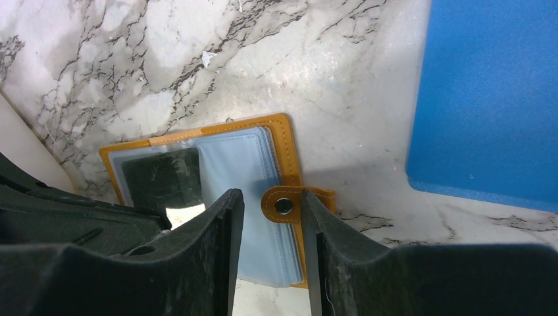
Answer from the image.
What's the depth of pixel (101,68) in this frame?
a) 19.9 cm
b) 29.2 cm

a)

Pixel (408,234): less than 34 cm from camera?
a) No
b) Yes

b)

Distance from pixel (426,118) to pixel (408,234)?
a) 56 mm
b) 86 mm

a)

